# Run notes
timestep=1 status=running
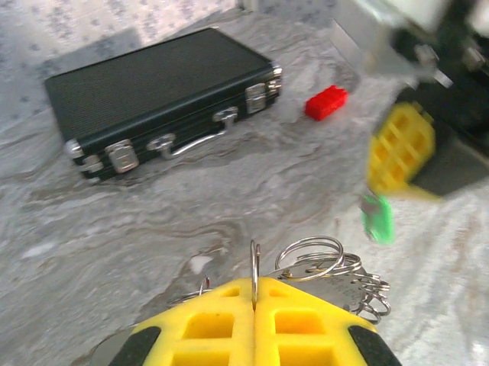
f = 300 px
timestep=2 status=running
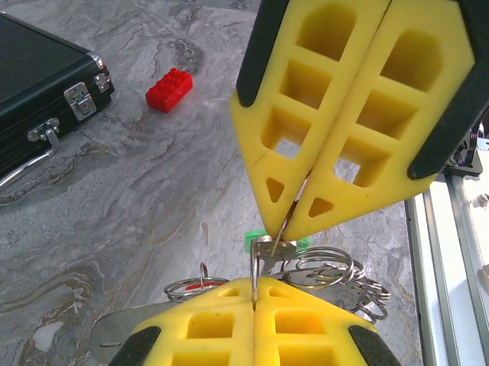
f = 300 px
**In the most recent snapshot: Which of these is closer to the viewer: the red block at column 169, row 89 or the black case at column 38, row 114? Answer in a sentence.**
Between the red block at column 169, row 89 and the black case at column 38, row 114, the one that comes first in depth is the black case.

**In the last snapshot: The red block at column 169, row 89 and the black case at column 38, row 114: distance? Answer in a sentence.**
In the real scene, the red block at column 169, row 89 and the black case at column 38, row 114 are separated by 14.8 cm, point to point.

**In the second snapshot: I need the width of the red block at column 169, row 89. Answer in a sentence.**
Measured across, the red block at column 169, row 89 comes to 3.5 cm.

